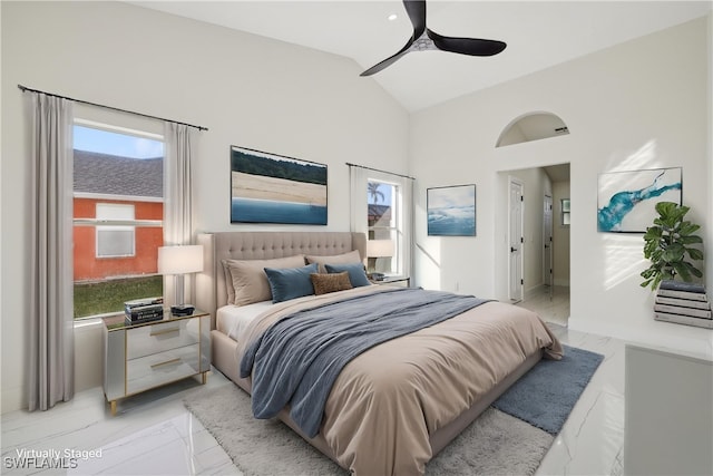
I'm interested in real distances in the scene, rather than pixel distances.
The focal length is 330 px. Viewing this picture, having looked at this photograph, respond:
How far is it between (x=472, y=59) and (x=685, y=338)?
4127 mm

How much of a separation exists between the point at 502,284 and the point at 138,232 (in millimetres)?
4922

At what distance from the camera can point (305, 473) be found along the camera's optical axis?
1722 mm

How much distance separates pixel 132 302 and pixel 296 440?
1.68 meters

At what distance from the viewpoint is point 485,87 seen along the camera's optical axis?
4.99 m

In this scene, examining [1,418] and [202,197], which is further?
[202,197]

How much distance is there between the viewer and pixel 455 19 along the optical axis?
3.82 m

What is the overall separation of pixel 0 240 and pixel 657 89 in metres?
6.25

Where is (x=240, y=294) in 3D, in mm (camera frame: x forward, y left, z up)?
(3145, 1117, -545)

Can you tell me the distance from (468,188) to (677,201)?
7.91 ft

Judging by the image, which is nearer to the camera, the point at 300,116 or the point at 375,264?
the point at 300,116

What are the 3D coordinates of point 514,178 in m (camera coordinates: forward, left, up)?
(5.75, -2.77, 1.04)

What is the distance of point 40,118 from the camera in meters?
2.40

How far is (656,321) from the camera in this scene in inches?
144

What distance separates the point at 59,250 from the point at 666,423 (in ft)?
11.3

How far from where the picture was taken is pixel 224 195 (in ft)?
11.5

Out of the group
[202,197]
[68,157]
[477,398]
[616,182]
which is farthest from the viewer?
[616,182]

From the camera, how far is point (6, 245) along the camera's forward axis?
2320 millimetres

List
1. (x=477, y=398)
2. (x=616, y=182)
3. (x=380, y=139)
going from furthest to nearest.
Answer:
(x=380, y=139) → (x=616, y=182) → (x=477, y=398)

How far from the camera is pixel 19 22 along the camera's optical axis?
2369mm

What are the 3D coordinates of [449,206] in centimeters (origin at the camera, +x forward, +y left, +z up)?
(544, -154, 52)

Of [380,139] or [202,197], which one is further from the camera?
[380,139]

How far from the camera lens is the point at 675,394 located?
2.63 feet
